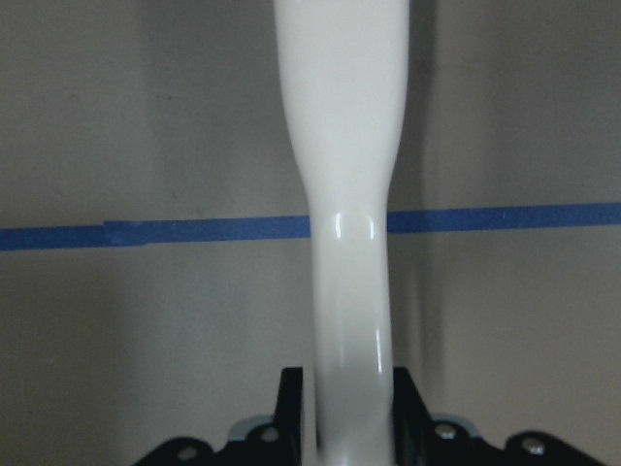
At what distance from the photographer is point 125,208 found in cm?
19.5

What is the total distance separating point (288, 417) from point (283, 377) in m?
0.027

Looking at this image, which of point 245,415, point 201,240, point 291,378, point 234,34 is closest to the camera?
point 291,378

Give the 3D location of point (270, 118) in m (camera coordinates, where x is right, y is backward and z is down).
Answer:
(-0.017, -0.186, -0.048)

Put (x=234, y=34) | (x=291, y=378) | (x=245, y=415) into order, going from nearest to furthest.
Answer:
(x=291, y=378) < (x=234, y=34) < (x=245, y=415)

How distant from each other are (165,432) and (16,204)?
0.416ft

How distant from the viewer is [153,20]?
17.7 centimetres

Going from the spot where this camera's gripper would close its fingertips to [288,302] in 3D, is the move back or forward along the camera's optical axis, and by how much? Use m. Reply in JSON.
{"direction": "forward", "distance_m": 0.045}

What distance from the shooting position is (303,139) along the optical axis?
13.2 centimetres

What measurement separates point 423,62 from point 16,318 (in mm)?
213

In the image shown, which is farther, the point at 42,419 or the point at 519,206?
the point at 42,419

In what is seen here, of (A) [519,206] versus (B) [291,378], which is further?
(A) [519,206]

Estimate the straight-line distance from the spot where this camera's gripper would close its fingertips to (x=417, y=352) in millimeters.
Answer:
64

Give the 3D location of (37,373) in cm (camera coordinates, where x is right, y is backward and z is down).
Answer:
(-13.1, -21.4, 6.6)

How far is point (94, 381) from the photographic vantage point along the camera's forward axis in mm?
215

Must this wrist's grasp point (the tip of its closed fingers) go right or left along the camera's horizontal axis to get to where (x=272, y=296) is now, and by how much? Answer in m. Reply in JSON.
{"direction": "left", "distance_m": 0.030}

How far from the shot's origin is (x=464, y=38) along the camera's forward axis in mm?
180

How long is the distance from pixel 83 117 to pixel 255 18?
81 mm

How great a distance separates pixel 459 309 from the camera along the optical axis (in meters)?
0.207

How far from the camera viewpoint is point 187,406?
218mm

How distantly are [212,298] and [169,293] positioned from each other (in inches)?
0.76

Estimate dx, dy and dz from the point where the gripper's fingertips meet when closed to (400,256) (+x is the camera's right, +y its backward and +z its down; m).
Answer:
(0.027, -0.040, -0.048)

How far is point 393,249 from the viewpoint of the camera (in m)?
0.200

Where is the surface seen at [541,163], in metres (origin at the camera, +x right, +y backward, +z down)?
(0.098, -0.192, -0.030)

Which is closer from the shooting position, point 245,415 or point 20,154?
point 20,154

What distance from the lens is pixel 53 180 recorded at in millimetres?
192

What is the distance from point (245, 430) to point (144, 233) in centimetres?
11.0
